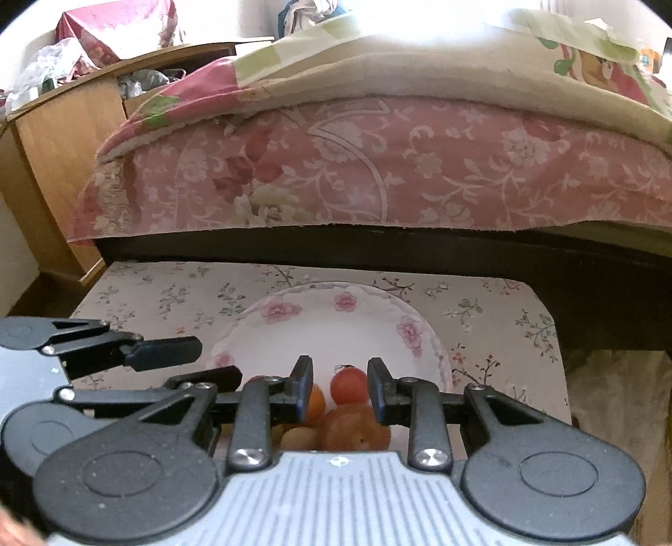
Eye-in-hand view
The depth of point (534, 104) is 19.3 centimeters.
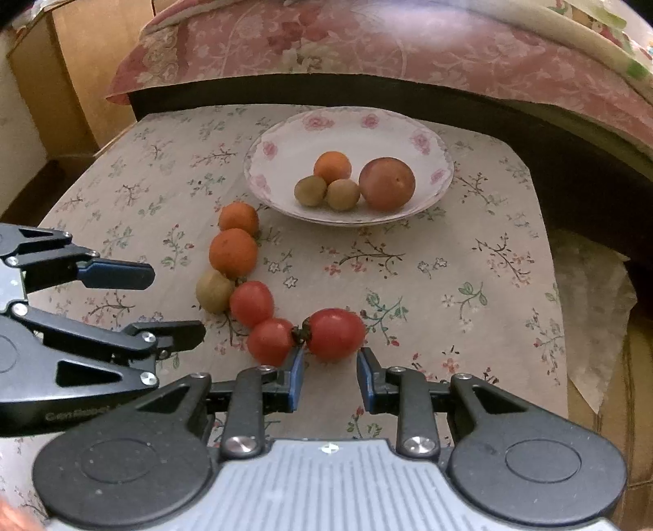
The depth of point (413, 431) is 6.0 centimeters.
